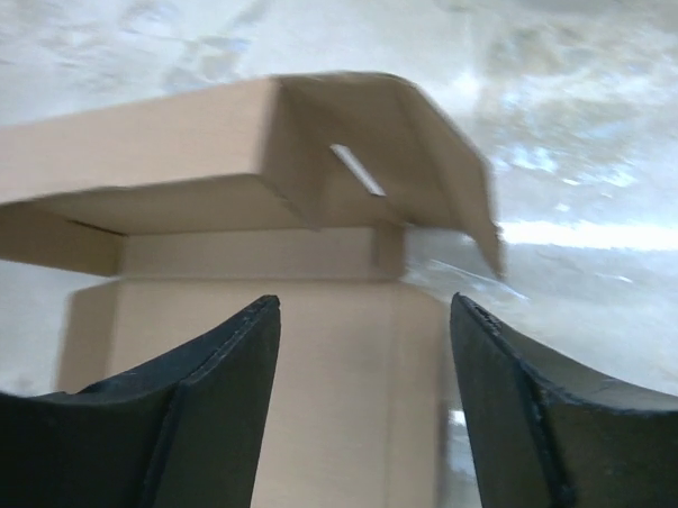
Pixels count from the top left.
For the fingertips to be even with the cardboard at [192, 230], the arm must advance 10 centimetres.
The left/right displacement of the cardboard at [192, 230] relative to the tool tip is 11 centimetres to the left.
